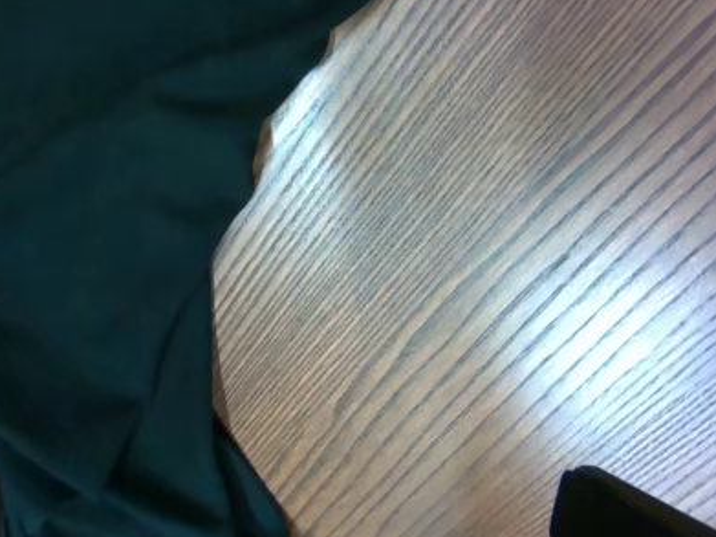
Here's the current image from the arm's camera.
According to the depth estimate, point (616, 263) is 26.7 centimeters from the camera.
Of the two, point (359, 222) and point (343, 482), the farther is point (343, 482).
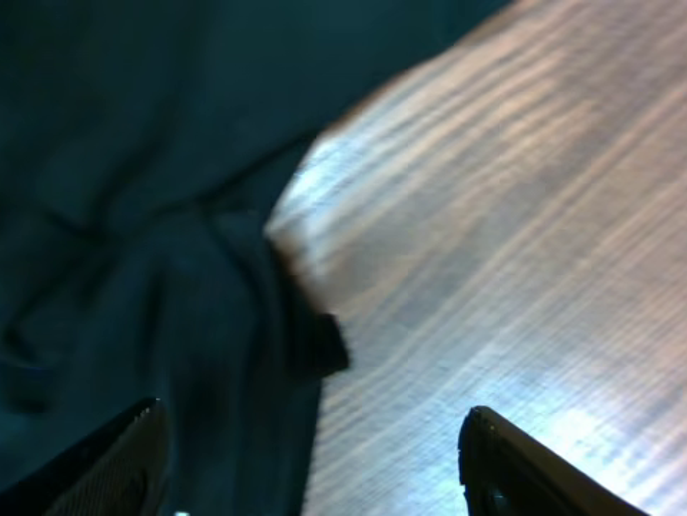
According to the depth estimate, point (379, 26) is 15.4 centimeters from the camera.
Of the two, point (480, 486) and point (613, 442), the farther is point (613, 442).
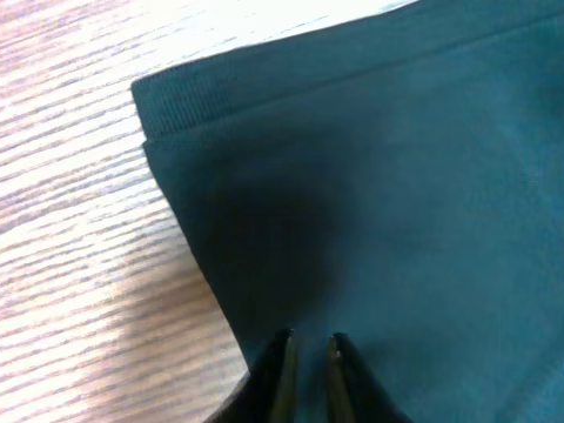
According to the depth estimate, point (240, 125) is 11.1 centimeters from the camera.
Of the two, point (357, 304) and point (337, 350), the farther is point (357, 304).
